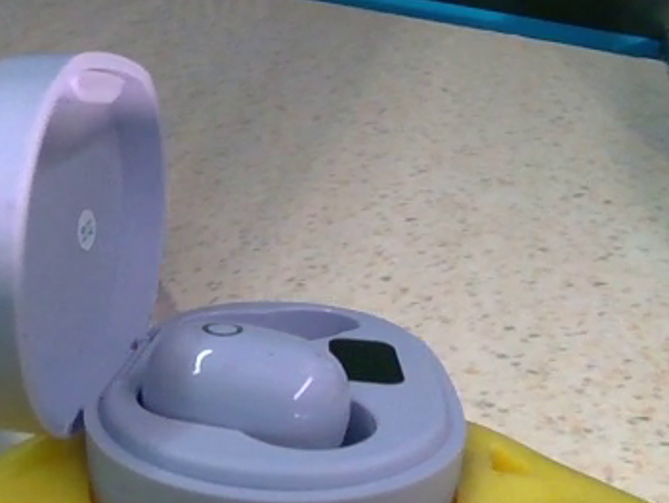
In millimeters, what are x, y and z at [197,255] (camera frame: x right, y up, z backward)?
(-64, -2, -344)

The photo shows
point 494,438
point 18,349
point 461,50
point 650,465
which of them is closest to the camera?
point 18,349

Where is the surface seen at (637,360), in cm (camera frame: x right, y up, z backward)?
(12.5, -4.5, -32.3)

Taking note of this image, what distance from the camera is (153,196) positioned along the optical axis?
10.4 centimetres

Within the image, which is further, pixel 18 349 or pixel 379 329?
pixel 379 329

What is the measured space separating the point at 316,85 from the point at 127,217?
412mm

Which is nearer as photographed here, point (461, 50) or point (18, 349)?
point (18, 349)

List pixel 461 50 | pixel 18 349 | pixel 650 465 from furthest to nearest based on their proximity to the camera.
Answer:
pixel 461 50 → pixel 650 465 → pixel 18 349

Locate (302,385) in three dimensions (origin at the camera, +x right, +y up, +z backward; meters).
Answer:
(-0.003, -0.012, -0.070)

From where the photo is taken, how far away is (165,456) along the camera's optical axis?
0.06 metres

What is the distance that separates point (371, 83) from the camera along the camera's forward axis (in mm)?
510

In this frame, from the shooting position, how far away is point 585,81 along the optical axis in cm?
54.6

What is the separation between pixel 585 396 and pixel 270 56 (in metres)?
0.33

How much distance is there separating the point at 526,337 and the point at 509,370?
0.02 m

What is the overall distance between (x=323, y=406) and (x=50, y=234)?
0.04m

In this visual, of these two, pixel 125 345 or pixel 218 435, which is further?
pixel 125 345

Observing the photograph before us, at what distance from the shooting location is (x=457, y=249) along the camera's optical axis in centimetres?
37.1

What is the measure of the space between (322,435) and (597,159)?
0.42 meters

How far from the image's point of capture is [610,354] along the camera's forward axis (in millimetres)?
325

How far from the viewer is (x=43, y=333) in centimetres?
7.5

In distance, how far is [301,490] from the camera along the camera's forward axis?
6.2cm

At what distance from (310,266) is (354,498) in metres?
0.29

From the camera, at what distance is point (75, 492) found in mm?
70
